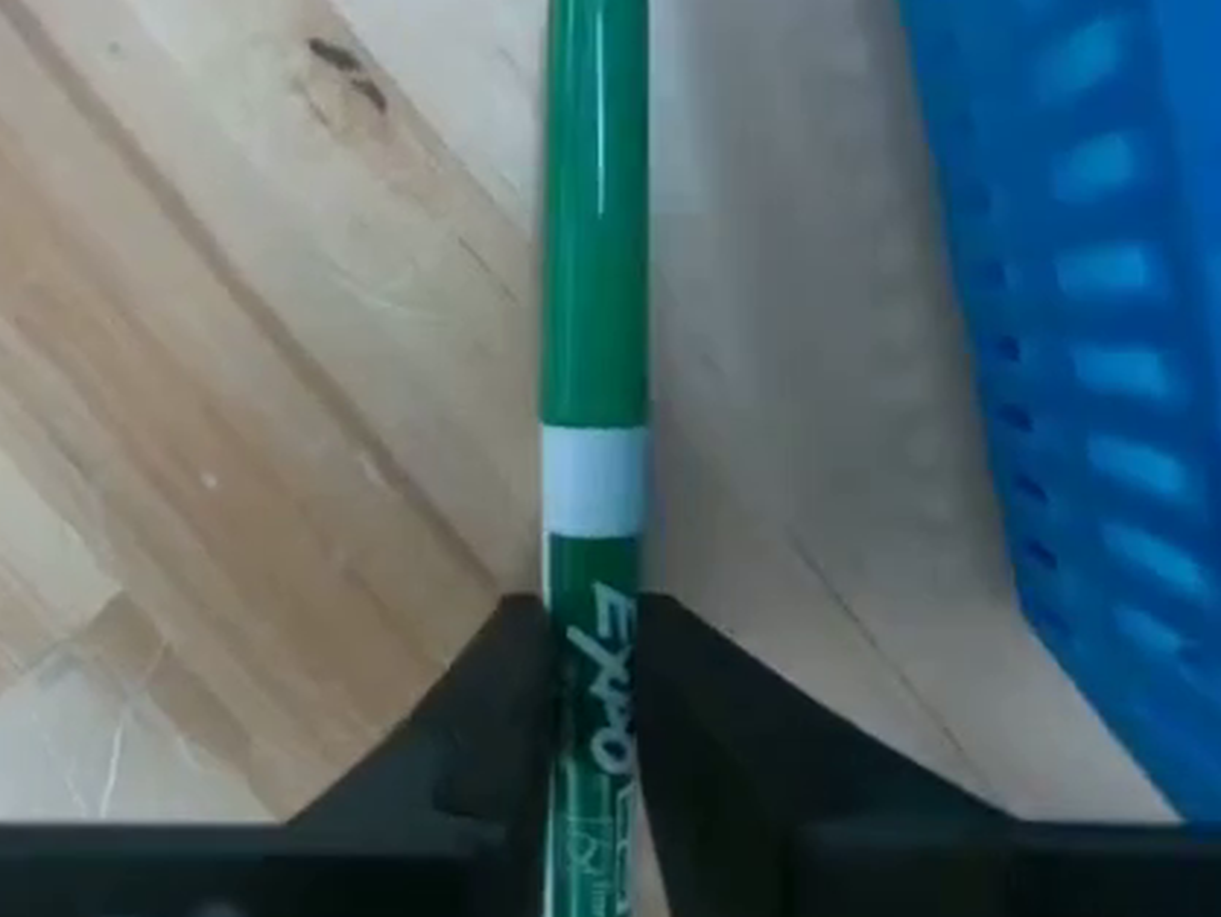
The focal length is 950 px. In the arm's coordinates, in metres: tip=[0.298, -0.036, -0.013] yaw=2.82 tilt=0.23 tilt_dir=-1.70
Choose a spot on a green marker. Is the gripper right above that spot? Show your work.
Green marker: at (591, 372)
Where the gripper would land: (589, 621)
Gap right in the picture ≈ -0.001 m
Gap up in the picture ≈ 0.029 m
Picture right, in the arm's axes = (cos(yaw), sin(yaw)) = (cos(2.82), sin(2.82)) = (-0.949, 0.316)
Picture up, in the arm's axes = (-sin(yaw), cos(yaw)) = (-0.316, -0.949)
Move = gap right · picture right + gap up · picture up = -0.001 · (-0.949, 0.316) + 0.029 · (-0.316, -0.949) = (-0.008, -0.028) m
New position = tip + move = (0.298, -0.036) + (-0.008, -0.028) = (0.290, -0.064) m
Length of the move = √((-0.008)² + (-0.028)²) = 0.029 m
Lined up (within 0.02 m)? 0.029 ≥ 0.02, so no
